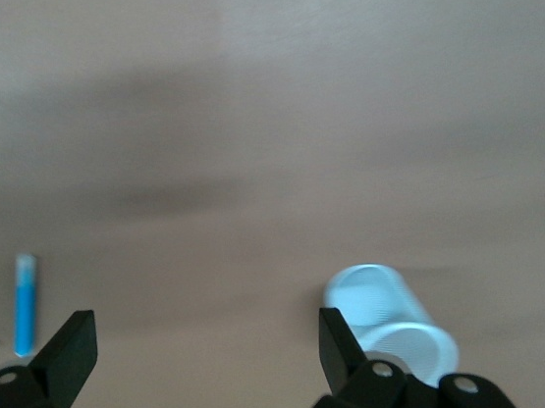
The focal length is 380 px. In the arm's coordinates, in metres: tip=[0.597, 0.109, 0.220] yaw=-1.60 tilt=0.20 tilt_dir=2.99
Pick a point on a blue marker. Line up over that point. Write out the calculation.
Blue marker: at (27, 262)
Where the gripper would land: (225, 168)
Offset right in the image ≈ -0.216 m
Offset up in the image ≈ -0.103 m
Image right, in the arm's axes = (cos(yaw), sin(yaw)) = (cos(-1.60), sin(-1.60)) = (-0.029, -1.000)
Image up, in the arm's axes = (-sin(yaw), cos(yaw)) = (1.000, -0.029)
Move = offset right × image right + offset up × image up = -0.216 × (-0.029, -1.000) + (-0.103) × (1.000, -0.029) = (-0.097, 0.219) m
Target = tip + move = (0.597, 0.109) + (-0.097, 0.219) = (0.500, 0.328) m
Distance to move = √((-0.097)² + 0.219²) = 0.240 m
Lined up before moving (within 0.02 m)? 0.240 ≥ 0.02, so no
